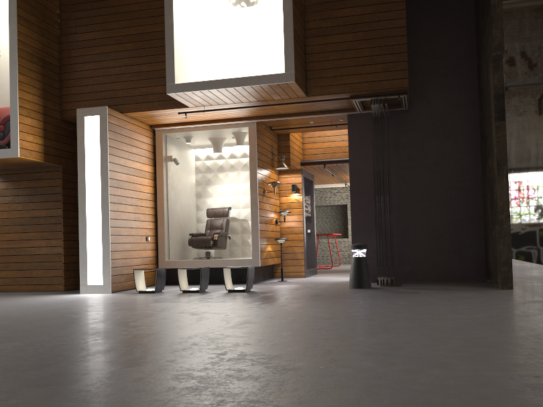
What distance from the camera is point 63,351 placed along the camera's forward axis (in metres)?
4.20

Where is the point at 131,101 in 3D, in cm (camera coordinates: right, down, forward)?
(-240, -175, 1031)

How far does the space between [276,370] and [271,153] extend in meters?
9.01

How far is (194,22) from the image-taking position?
32.9 ft

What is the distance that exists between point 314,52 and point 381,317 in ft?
17.6

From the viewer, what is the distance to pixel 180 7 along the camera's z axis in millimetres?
9487

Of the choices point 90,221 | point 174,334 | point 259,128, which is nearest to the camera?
point 174,334

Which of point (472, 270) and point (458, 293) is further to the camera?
point (472, 270)

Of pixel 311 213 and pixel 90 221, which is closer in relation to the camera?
pixel 90 221

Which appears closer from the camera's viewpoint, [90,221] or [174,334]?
[174,334]

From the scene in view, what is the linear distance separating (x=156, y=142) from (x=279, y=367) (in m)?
8.71

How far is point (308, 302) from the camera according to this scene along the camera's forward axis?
7.19 m

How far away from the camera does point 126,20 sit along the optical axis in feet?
34.2

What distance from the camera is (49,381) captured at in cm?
321

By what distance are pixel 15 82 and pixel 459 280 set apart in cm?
801

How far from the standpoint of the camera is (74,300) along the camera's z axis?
8.43 metres

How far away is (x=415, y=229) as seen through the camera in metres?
10.4

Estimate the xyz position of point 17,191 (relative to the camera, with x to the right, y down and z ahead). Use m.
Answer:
(-4.57, -0.22, 10.76)

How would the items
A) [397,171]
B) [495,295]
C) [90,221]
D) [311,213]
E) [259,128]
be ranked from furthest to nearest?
1. [311,213]
2. [259,128]
3. [397,171]
4. [90,221]
5. [495,295]

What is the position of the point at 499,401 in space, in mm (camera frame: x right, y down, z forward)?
(987, 859, 2529)

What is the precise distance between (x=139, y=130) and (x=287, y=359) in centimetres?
809

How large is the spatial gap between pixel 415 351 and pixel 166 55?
6.78m

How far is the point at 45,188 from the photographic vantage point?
34.9ft
